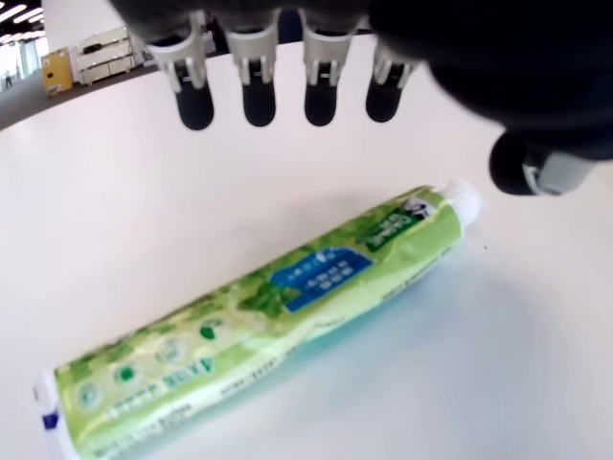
Input: What's the range from the camera to the green toothpaste tube at pixel x=259, y=315?
Output: 10.5 cm
Input: Is point x=515, y=199 out past 8 cm from the camera? Yes or no?
Output: Yes
Input: What's the length of the vector from the green toothpaste tube at pixel x=259, y=315 to point x=502, y=418?
Output: 7.5 cm
Input: distance from camera to point x=454, y=317?
Output: 12.2 cm
Input: When you look at this picture and think about how far things are from the camera, which would you say is nearer, point x=184, y=340 or point x=209, y=287?
Output: Point x=184, y=340
